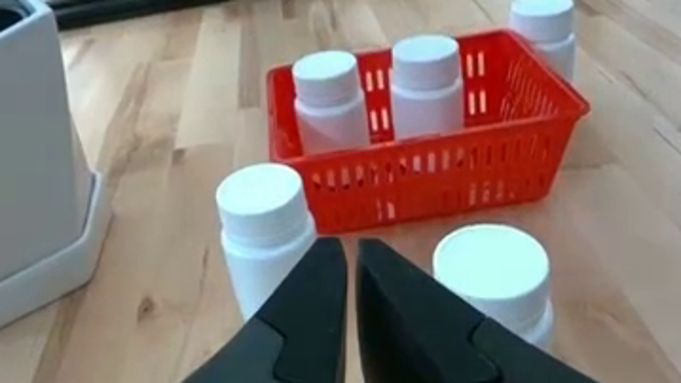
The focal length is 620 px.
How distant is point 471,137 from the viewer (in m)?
0.306

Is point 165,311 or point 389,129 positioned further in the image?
point 389,129

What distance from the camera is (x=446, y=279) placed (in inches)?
8.17

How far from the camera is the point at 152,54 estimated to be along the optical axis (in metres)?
0.614

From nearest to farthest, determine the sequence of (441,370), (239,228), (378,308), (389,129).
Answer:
(441,370)
(378,308)
(239,228)
(389,129)

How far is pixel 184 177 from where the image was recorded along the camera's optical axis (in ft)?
1.344

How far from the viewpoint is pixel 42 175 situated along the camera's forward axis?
30.1cm

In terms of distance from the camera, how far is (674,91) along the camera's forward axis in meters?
0.415

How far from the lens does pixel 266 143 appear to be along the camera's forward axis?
0.433 meters

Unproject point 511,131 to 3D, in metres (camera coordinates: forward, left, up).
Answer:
(0.305, -0.083, 0.029)

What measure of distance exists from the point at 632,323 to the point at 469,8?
403 millimetres

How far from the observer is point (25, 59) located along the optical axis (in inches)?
10.67

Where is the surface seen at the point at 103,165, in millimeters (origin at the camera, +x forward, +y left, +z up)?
(436, 173, 19)

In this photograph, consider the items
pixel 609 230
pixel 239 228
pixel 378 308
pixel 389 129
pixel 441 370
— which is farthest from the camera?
pixel 389 129

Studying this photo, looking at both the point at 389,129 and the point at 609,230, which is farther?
the point at 389,129

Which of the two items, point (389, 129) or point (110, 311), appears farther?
point (389, 129)

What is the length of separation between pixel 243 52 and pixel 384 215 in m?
0.311

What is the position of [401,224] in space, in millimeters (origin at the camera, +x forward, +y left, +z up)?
(343, -33, -18)

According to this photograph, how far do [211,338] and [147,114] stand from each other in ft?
0.871

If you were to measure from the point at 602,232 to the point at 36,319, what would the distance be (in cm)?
29.3

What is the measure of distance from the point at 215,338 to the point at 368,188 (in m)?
0.107

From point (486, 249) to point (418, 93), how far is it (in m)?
0.151

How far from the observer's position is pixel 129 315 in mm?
303
